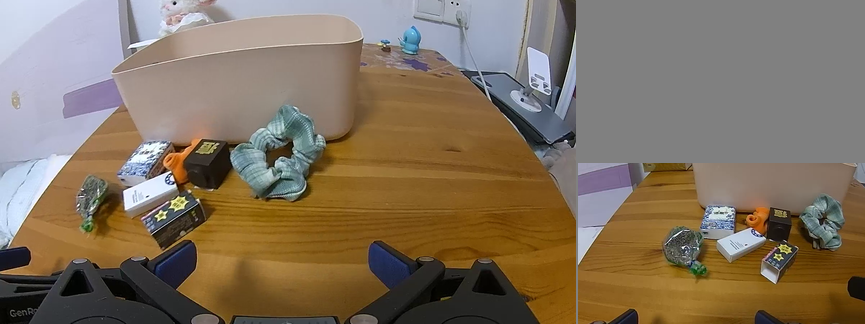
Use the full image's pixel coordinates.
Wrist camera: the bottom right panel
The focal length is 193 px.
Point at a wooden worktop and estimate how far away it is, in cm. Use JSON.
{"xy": [670, 298], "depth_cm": 21.0}
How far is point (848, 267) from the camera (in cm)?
21.7
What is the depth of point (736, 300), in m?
0.201
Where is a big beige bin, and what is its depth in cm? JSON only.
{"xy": [769, 175], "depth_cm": 24.6}
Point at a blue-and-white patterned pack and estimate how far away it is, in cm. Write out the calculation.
Pixel: (719, 221)
Edges: (701, 221), (734, 223)
Size in pixels = √((734 − 701)² + (223 − 221)²) = 33 px
Physical size ≈ 4.7 cm
Depth = focal length × physical size / size in pixels = 193 × 4.7 / 33 = 27.5 cm
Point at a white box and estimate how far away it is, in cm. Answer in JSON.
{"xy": [740, 243], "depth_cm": 24.0}
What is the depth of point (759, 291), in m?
0.207
